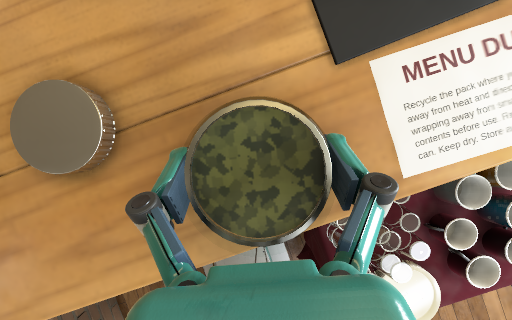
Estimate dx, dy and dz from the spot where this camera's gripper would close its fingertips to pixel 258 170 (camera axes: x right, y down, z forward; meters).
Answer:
(0.000, 0.008, -0.015)

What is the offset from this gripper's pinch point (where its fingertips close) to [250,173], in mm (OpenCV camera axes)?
(-4, 9, -15)

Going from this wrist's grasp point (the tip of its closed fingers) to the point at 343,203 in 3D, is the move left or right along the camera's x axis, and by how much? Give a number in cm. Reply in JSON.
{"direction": "right", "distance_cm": 4.6}

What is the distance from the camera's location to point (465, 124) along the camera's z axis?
0.531 ft

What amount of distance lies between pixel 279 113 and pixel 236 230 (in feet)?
0.248

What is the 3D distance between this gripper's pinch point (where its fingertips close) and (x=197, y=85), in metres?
0.085

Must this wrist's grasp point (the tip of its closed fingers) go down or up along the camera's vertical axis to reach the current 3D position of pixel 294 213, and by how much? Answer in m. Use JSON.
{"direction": "down", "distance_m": 0.034}

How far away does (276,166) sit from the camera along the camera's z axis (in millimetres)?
121

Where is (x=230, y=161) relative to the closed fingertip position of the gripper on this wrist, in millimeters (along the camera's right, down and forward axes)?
(-17, 2, -15)

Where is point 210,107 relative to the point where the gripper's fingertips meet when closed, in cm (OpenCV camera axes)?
(-3.9, -4.3, 3.2)

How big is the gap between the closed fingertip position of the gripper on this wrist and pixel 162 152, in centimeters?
8.8

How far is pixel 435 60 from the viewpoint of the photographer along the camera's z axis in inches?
6.34

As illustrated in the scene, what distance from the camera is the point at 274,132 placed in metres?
0.120

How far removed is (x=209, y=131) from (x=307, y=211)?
7.6 cm

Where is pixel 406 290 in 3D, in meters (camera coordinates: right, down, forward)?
(0.418, 0.363, 0.557)

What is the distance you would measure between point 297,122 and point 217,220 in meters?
0.077

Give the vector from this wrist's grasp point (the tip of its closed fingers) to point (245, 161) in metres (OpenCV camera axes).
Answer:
(-0.007, 0.002, -0.015)

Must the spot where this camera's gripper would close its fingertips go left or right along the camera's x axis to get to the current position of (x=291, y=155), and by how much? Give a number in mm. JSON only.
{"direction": "right", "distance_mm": 20}

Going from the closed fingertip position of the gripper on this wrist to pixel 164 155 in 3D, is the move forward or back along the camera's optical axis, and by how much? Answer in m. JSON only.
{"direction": "forward", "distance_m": 0.034}

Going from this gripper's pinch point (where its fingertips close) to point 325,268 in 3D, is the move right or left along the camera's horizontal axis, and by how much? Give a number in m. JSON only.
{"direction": "right", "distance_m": 0.021}
